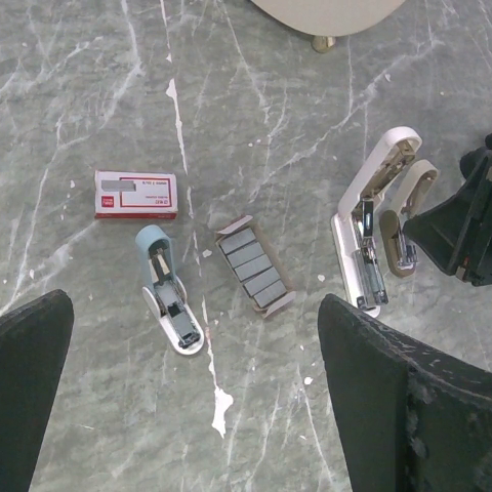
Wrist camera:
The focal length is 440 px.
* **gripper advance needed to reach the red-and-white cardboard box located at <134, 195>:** 187 millimetres.
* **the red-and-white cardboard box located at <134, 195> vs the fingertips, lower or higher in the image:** Higher.
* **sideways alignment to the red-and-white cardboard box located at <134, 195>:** 59 millimetres left.
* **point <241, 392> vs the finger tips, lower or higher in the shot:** Lower.
